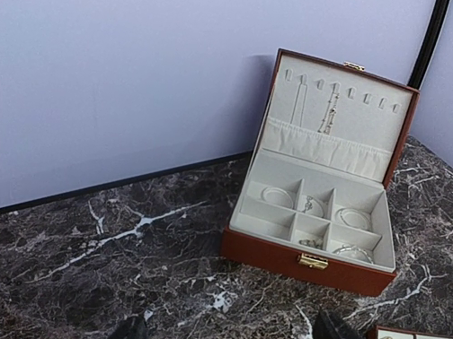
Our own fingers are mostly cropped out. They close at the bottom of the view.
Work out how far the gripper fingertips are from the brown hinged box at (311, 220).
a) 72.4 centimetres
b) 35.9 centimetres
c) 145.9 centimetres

b

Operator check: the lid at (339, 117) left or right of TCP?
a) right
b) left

a

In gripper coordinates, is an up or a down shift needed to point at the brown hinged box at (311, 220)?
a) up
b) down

b

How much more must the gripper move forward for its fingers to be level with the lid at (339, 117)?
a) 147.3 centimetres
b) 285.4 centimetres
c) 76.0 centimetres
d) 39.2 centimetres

d

